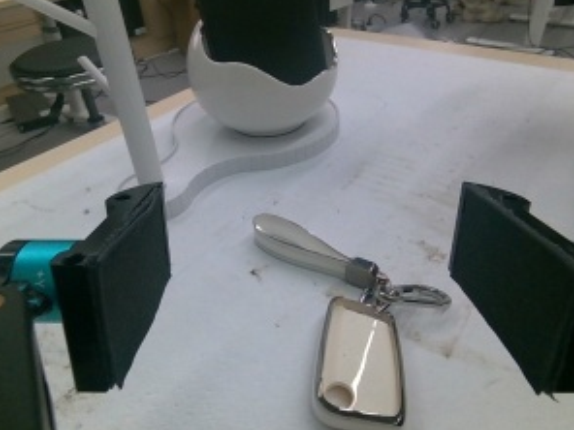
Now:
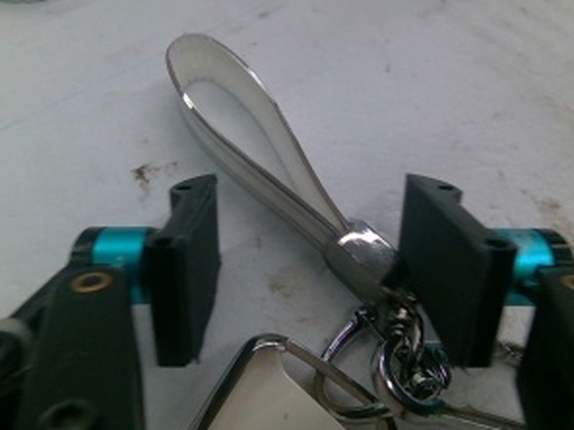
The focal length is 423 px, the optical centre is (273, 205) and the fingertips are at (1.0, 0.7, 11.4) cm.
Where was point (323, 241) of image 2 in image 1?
[344, 271]
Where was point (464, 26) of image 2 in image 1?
[363, 187]
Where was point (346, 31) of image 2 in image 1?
[314, 201]
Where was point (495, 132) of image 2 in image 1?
[391, 223]
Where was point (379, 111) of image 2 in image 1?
[341, 227]
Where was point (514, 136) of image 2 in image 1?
[399, 222]
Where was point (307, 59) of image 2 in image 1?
[302, 215]
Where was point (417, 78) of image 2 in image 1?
[352, 211]
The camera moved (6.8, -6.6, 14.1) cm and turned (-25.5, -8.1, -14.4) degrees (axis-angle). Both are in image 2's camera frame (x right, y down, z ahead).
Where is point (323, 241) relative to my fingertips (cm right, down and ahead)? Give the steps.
Match in image 1: (344, 271)
Lens distortion: small
Without the rotation = (344, 271) rotated by (25.5, 8.1, 14.4) degrees = (415, 104)
Parallax in y = 104 − 241 = -137 px
Pixels from centre = 104 − 205 = -101 px
Depth = (focal length × move down − pixels from centre × move ahead) / parallax = (423 × (-6.6) − (-101) × 14.1) / (-137) = (-2791.8 − (-1424.1)) / (-137) = -1367.7 / (-137) = 10.0 cm
Right of the camera = (x − centre x) × depth / focal length = (323 − 273) × 10.0 / 423 = 1.2 cm
Down from the camera = (y − centre y) × depth / focal length = (241 − 205) × 10.0 / 423 = 0.9 cm
From the fingertips = (right, down, depth) − fingertips = (1.2, 0.9, 10.0) − (1.0, 0.7, 11.4) = (0.2, 0.2, -1.4) cm
Between the fingers? yes
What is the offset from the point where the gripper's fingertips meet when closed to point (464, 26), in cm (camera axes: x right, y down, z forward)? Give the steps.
Match in image 1: (363, 187)
Lens distortion: small, but the shift is too small to rely on once the turn is undone
Depth ≈ 14.9 cm
Right of the camera = (x − centre x) × depth / focal length = (464 − 273) × 14.9 / 423 = 6.7 cm
Down from the camera = (y − centre y) × depth / focal length = (26 − 205) × 14.9 / 423 = -6.3 cm
From the fingertips = (right, down, depth) − fingertips = (6.7, -6.3, 14.9) − (1.0, 0.7, 11.4) = (5.7, -7.0, 3.5) cm
Between the fingers? no
